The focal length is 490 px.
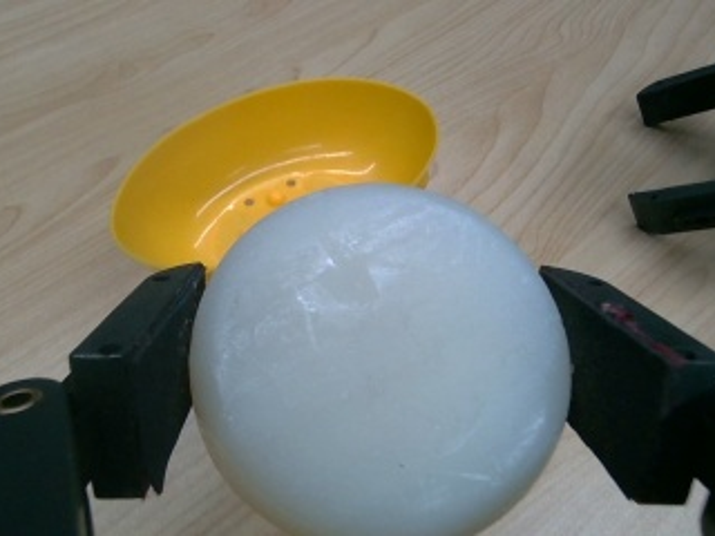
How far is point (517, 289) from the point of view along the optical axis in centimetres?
8.2

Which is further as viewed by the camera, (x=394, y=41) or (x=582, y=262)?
(x=394, y=41)

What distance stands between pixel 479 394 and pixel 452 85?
252mm

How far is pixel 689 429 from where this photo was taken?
7.1 cm

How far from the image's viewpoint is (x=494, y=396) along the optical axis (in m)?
0.07

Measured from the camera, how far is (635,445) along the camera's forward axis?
0.07m

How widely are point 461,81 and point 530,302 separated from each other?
0.24 m

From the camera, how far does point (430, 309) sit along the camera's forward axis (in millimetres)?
76

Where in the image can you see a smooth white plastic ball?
[378, 360]

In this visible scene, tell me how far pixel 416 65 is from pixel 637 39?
0.16 m

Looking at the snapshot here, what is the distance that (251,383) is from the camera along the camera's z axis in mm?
72

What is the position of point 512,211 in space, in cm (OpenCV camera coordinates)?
(7.6, -2.8, 24.5)

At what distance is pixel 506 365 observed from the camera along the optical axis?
7.6cm

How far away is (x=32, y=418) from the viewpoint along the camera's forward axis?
5.7cm

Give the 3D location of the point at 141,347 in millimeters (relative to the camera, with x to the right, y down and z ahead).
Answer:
(-31, 11, 67)

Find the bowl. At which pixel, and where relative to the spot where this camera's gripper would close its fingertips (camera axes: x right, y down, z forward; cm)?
[280, 161], offset (-3.4, -5.3, 9.1)

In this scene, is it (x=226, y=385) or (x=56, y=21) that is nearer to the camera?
(x=226, y=385)

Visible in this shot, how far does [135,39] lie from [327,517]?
30.7 cm

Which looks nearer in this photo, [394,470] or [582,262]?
[394,470]
